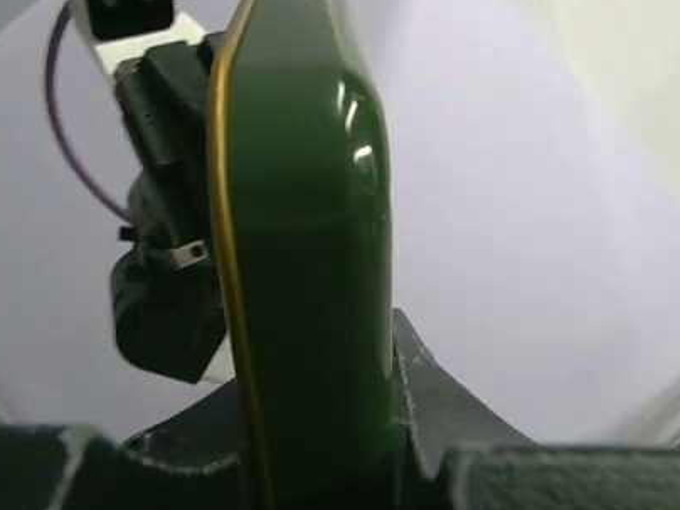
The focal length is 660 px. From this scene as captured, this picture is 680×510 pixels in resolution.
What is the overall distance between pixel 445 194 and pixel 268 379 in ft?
2.856

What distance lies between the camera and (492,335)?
912mm

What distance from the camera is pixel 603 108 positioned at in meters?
0.938

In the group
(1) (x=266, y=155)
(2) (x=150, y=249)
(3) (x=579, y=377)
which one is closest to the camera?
(1) (x=266, y=155)

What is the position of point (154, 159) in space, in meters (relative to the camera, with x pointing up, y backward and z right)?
(0.042, -0.291, -0.080)

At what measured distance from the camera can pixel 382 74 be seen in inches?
36.44

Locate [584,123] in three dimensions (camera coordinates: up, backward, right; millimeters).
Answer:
(190, -928, 355)

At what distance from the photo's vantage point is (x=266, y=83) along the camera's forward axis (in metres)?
0.067

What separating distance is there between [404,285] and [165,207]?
63.7cm

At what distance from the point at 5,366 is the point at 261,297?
0.973 meters

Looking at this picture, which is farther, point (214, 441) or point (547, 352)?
point (547, 352)

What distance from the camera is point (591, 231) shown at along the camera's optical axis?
919 mm

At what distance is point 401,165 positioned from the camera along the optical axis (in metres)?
0.921

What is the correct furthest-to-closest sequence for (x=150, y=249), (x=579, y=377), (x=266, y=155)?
(x=579, y=377) → (x=150, y=249) → (x=266, y=155)

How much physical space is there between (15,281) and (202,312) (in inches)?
25.47

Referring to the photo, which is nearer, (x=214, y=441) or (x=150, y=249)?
(x=214, y=441)

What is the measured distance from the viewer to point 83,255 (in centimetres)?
91.3

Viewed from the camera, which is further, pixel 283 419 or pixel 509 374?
pixel 509 374

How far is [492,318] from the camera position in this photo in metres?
0.913

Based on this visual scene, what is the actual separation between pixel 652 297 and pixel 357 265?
3.158 ft

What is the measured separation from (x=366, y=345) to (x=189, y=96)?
0.774 ft

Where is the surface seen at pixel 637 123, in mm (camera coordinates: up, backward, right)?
(196, -951, 444)

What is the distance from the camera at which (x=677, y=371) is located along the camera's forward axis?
91.0 cm
